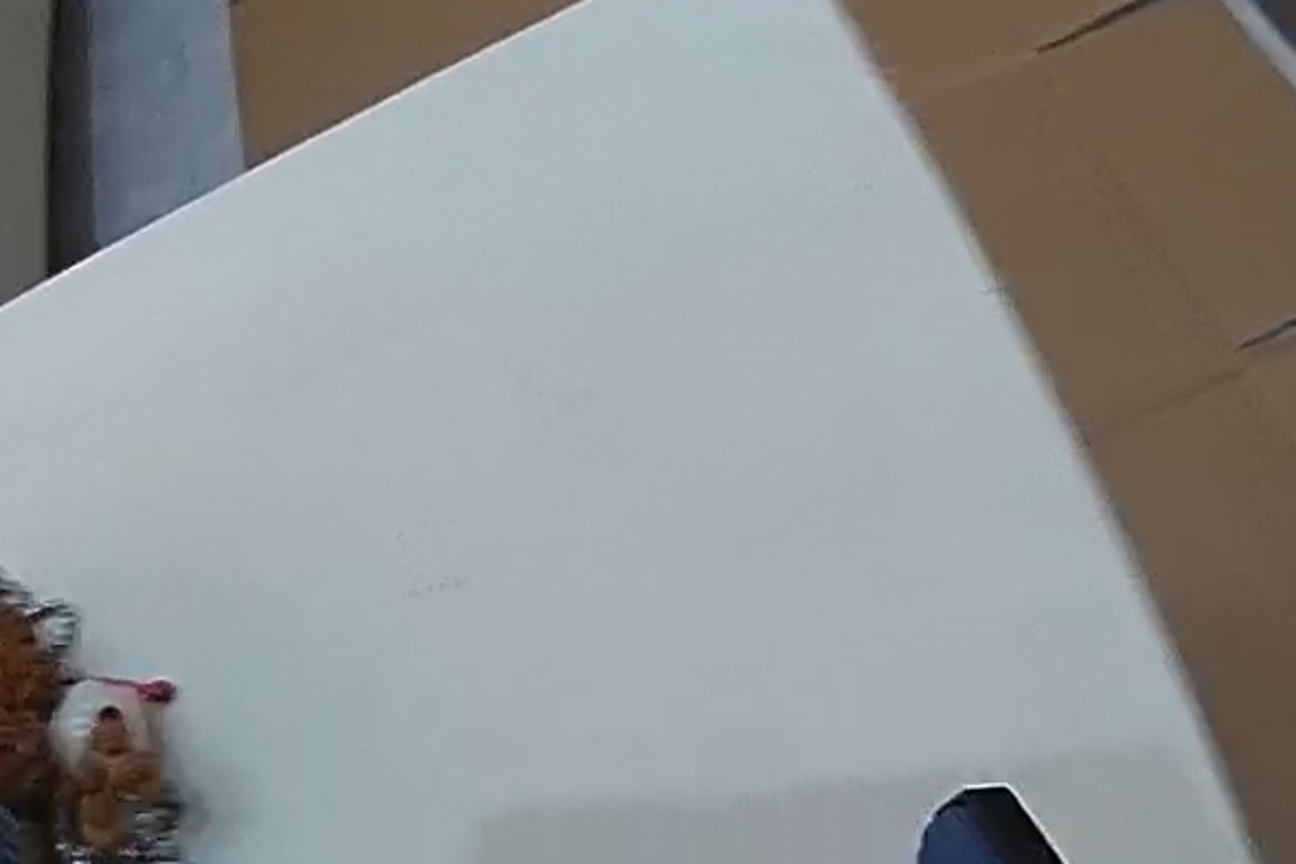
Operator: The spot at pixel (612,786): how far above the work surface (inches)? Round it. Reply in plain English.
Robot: Its height is 0 inches.
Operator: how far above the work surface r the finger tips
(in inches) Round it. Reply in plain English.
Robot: The tips are 3 inches up.
